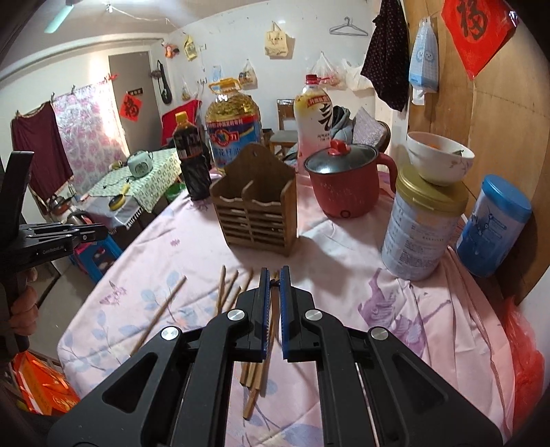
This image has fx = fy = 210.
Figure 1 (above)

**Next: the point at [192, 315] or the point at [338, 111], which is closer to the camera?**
point at [192, 315]

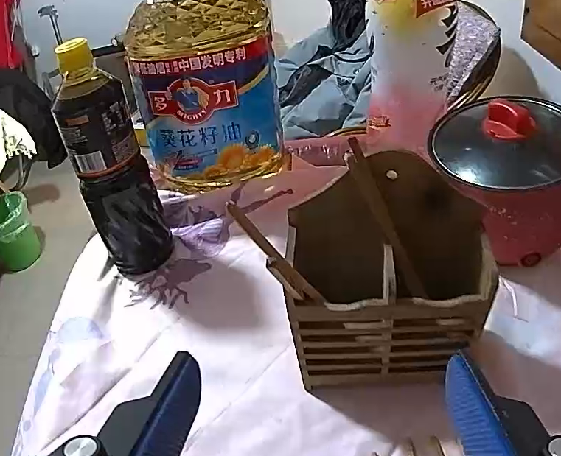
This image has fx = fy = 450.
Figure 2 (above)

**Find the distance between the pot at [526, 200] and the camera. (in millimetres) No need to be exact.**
364

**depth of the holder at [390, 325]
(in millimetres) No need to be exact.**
312

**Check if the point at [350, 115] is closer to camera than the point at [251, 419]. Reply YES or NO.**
NO.

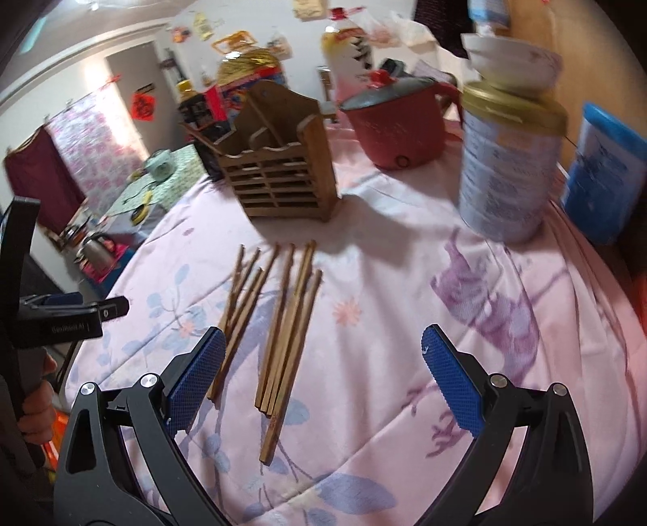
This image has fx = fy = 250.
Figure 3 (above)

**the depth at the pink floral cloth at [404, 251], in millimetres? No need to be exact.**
280

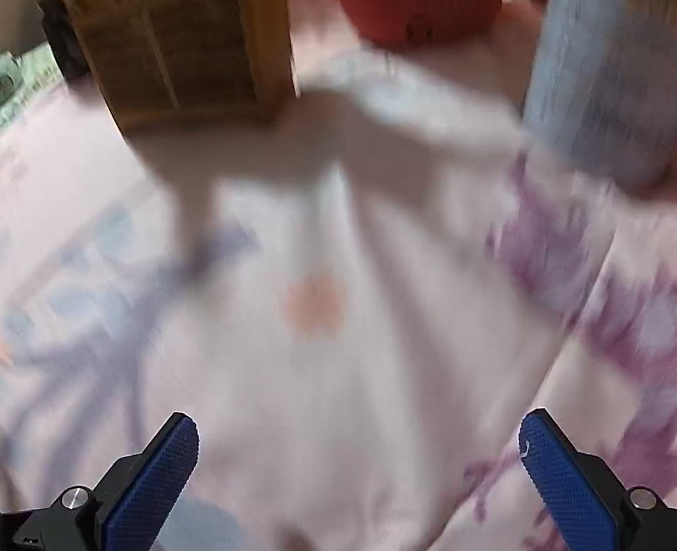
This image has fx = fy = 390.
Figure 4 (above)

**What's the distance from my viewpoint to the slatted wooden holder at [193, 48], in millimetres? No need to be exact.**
214

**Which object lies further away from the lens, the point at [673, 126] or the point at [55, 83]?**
point at [55, 83]

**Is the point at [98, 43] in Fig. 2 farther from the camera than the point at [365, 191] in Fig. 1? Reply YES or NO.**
YES.

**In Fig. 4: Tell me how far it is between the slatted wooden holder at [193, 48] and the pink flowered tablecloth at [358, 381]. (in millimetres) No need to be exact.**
227

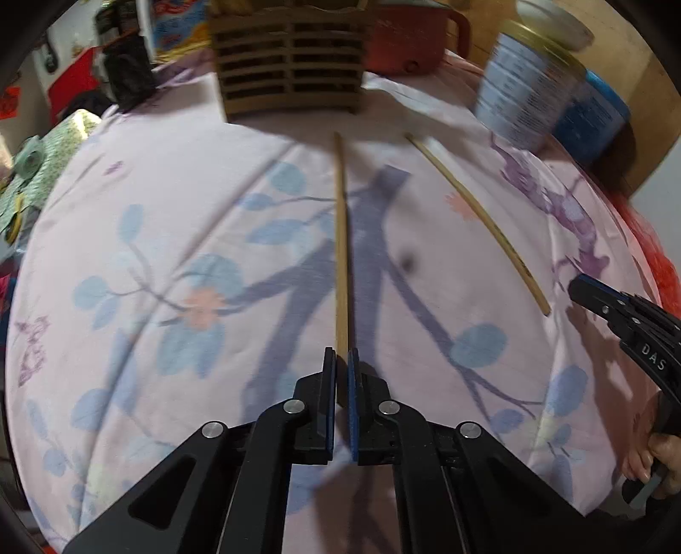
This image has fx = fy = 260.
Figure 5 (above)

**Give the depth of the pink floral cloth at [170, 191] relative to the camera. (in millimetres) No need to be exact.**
167

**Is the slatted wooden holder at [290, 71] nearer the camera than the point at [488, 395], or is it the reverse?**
point at [488, 395]

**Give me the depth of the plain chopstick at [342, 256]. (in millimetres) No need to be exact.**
156

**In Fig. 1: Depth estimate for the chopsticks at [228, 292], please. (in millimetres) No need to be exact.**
350

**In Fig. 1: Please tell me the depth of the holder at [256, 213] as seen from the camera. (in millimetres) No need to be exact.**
370

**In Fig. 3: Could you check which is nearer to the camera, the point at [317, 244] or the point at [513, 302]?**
point at [513, 302]

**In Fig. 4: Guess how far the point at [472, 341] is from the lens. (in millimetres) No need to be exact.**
164

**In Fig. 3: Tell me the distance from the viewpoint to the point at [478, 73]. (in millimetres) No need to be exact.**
731

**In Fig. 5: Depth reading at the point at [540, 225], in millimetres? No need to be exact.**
197

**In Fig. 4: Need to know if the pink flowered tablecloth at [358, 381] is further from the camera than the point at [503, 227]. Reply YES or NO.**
NO.

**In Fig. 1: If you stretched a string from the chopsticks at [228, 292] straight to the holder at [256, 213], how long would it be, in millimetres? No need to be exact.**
148

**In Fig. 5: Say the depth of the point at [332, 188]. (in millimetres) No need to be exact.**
179

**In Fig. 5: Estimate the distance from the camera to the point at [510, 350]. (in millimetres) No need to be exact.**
142

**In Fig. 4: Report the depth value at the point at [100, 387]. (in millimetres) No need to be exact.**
162

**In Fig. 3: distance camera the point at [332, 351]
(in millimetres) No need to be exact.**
219

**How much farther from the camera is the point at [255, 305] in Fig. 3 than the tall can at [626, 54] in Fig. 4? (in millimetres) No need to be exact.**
127

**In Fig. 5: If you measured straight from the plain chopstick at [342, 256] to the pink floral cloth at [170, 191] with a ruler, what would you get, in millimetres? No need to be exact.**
150

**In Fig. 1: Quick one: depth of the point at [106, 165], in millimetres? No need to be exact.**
1873

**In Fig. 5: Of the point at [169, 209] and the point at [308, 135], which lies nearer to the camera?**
point at [169, 209]

